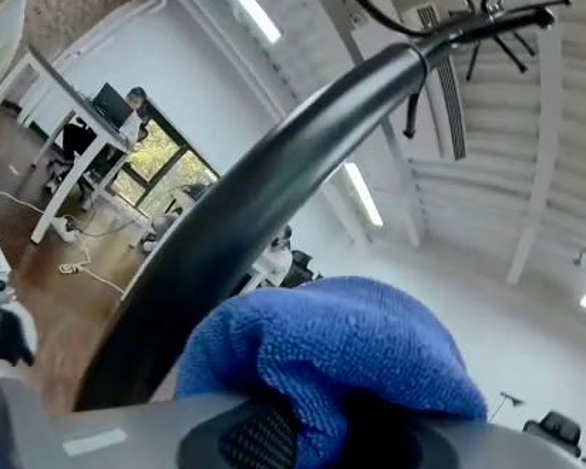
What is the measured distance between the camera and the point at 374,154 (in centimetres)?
294.6

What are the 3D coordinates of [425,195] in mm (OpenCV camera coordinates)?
(1878, -622, 2747)

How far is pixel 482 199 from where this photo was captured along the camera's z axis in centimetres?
199.1

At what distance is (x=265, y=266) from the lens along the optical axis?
165.3 centimetres

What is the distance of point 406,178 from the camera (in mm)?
2613

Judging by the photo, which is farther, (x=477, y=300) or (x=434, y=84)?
(x=477, y=300)

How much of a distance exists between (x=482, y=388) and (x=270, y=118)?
500.6 centimetres

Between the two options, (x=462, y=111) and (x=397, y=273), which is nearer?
(x=462, y=111)

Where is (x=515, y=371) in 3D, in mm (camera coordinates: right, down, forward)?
(2652, 1561, 1403)

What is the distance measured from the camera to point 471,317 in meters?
2.18

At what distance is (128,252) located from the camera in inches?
73.97

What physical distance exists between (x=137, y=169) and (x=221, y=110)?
1.52 meters

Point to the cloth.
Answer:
(325, 346)

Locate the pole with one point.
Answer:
(241,232)

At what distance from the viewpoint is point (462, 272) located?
2.63 metres

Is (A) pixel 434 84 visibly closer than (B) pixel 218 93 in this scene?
Yes

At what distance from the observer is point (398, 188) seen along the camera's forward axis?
2.68m

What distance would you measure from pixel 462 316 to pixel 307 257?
2.34 m

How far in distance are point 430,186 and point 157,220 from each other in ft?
10.79
